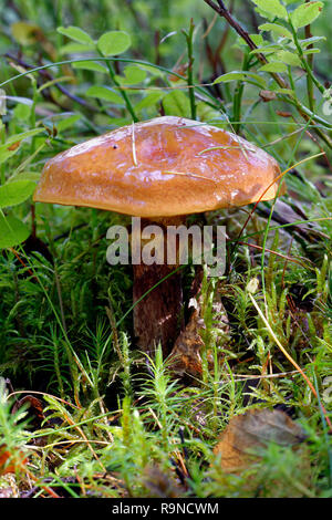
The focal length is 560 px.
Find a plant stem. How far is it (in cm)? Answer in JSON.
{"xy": [190, 69], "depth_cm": 25.8}
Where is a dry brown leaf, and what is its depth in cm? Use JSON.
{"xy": [255, 436], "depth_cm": 17.6}
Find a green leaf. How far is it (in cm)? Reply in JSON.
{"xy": [240, 76], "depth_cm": 23.0}
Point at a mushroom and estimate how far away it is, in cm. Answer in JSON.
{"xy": [161, 196], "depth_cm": 19.8}
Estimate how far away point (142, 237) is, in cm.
24.6
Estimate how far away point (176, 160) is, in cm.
20.8
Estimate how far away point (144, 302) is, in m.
0.250
